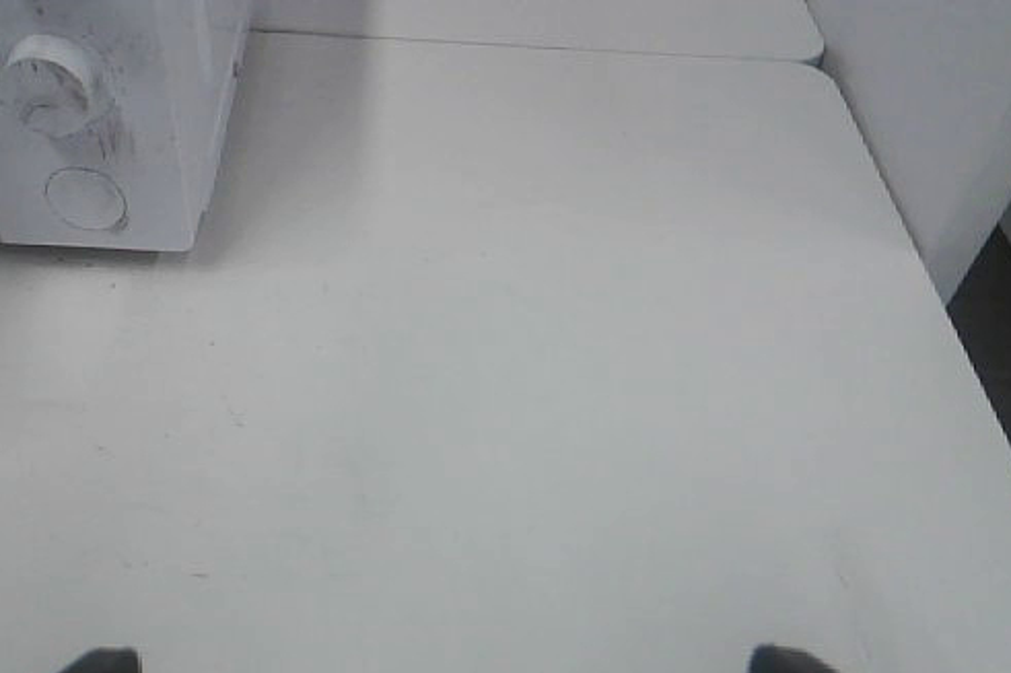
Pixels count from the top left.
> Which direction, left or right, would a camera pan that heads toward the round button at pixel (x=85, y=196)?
left
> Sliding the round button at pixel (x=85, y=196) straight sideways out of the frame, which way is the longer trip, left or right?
right
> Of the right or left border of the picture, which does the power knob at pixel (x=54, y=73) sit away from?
right
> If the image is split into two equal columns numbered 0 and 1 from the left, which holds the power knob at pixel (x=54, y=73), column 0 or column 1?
column 0
